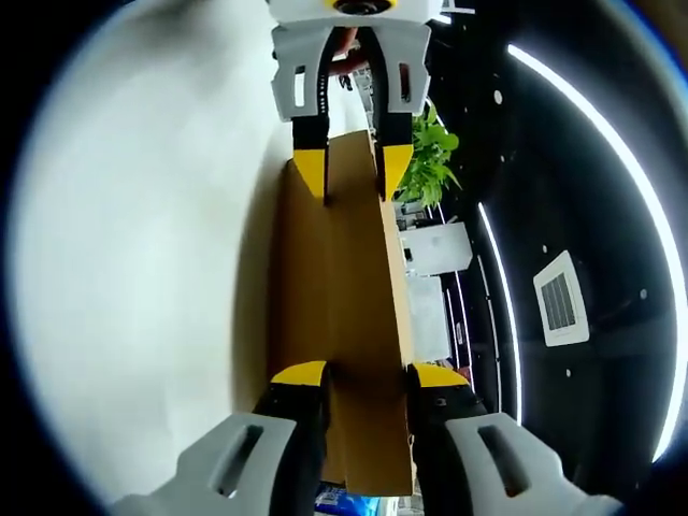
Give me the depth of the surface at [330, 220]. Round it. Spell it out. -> Sixteen centimetres
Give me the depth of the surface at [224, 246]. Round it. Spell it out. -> Thirteen centimetres
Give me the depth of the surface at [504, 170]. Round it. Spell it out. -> Two hundred eighty-five centimetres
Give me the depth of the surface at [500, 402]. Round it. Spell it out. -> Three hundred fifty-seven centimetres
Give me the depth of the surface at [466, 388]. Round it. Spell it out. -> Seven centimetres
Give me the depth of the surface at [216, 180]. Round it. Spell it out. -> Twelve centimetres
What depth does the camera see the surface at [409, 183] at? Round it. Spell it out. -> Seventy-one centimetres
